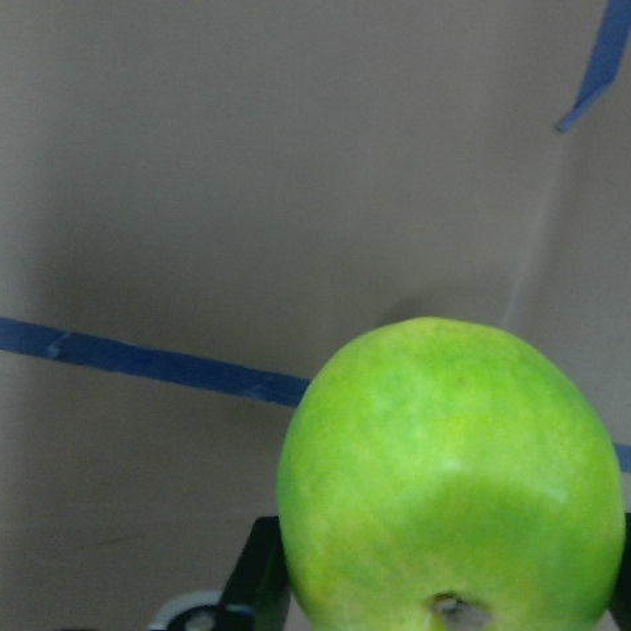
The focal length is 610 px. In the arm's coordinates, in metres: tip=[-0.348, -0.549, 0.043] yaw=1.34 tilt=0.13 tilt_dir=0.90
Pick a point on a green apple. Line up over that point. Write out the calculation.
Green apple: at (451, 492)
Going straight down, the gripper lands at: (416, 466)
Gap right in the image ≈ -0.007 m (measured in the arm's xy plane; from this camera angle, the point appears right of the landing spot)
Gap up in the image ≈ 0.033 m (measured in the arm's xy plane; from this camera angle, the point appears below the landing spot)
Image right, in the arm's axes = (cos(yaw), sin(yaw)) = (cos(1.34), sin(1.34)) = (0.229, 0.973)
Image up, in the arm's axes = (-sin(yaw), cos(yaw)) = (-0.973, 0.229)
Move = gap right × image right + gap up × image up = -0.007 × (0.229, 0.973) + 0.033 × (-0.973, 0.229) = (-0.034, 0.001) m
New position = tip + move = (-0.348, -0.549) + (-0.034, 0.001) = (-0.382, -0.548) m
Length of the move = √((-0.034)² + 0.001²) = 0.034 m
Lined up to begin with (within 0.02 m)? 0.034 ≥ 0.02, so no
